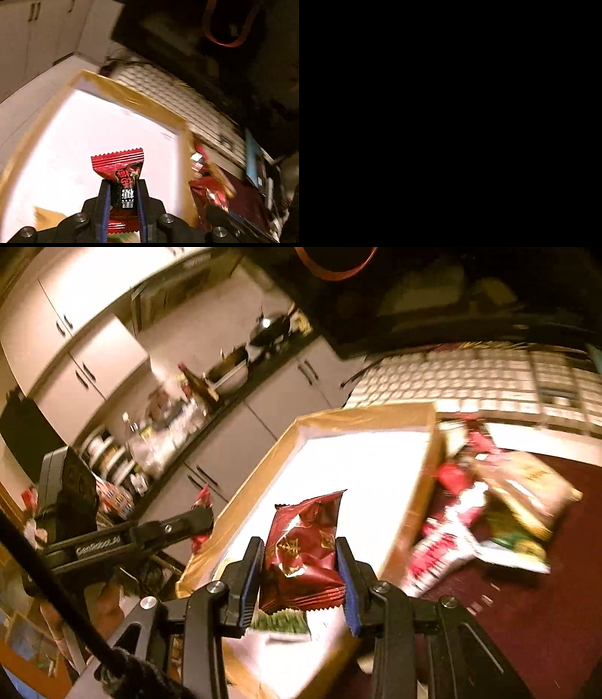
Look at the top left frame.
<question>Estimate depth: the gold-rimmed box located at (95,125).
a) 44.0 centimeters b) 26.8 centimeters</question>
<answer>b)</answer>
<question>How far away does point (178,93) sit from the point where this was shot?
a) 41.6 centimeters b) 25.6 centimeters</question>
<answer>a)</answer>
<question>Depth to point (52,158), please.
a) 19.3 centimeters b) 12.2 centimeters c) 7.7 centimeters d) 4.9 centimeters</question>
<answer>a)</answer>
<question>How far into the scene is point (83,59), counting from the camera?
a) 115.2 centimeters b) 332.9 centimeters c) 164.1 centimeters d) 233.7 centimeters</question>
<answer>c)</answer>
<question>Point (59,125) is how far from the camera?
a) 11.4 centimeters b) 23.0 centimeters</question>
<answer>b)</answer>
